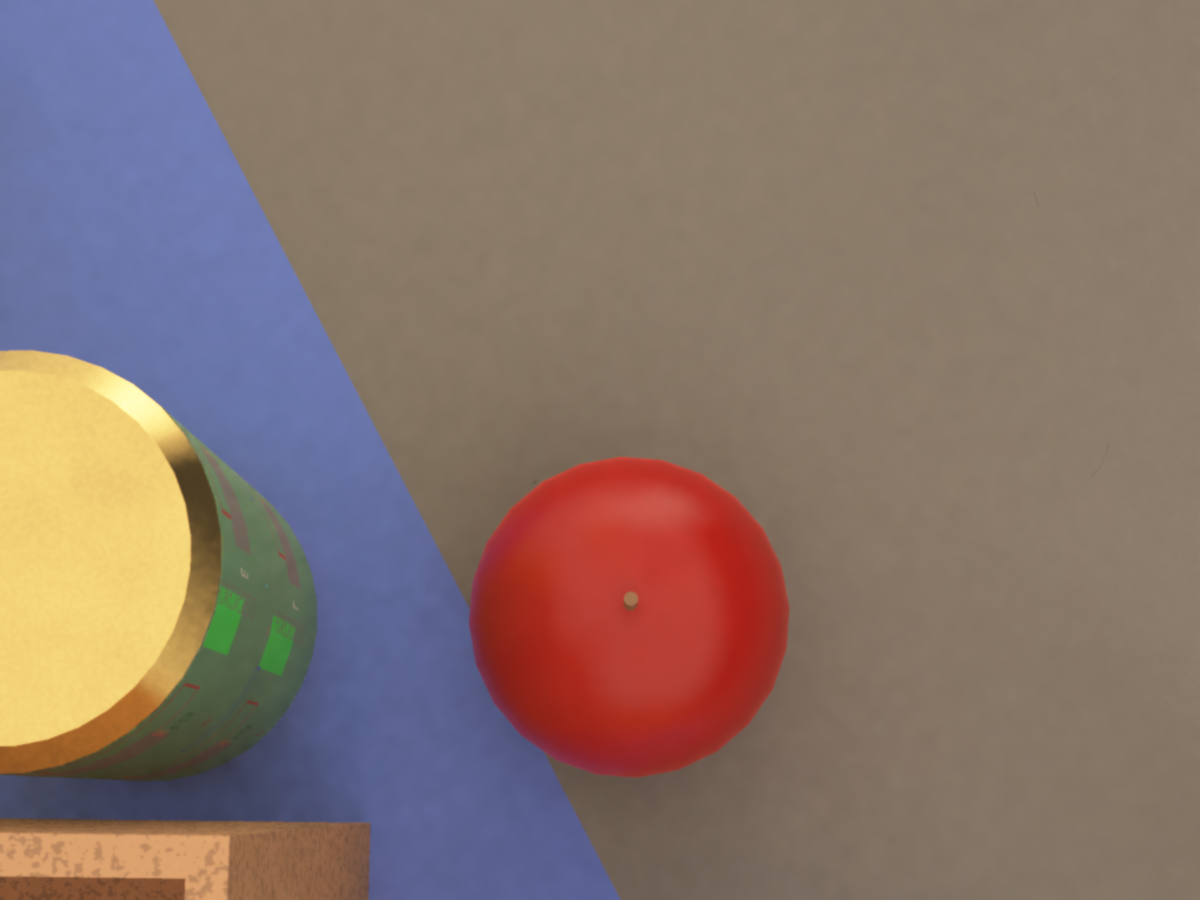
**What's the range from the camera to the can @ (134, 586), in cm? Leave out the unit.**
33.5

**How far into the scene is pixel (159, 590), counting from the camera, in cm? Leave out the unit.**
33.5

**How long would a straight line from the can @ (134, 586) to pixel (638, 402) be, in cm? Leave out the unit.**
15.4

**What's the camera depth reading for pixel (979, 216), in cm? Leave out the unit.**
47.0

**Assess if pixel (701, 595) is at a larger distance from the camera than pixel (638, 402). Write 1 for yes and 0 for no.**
0

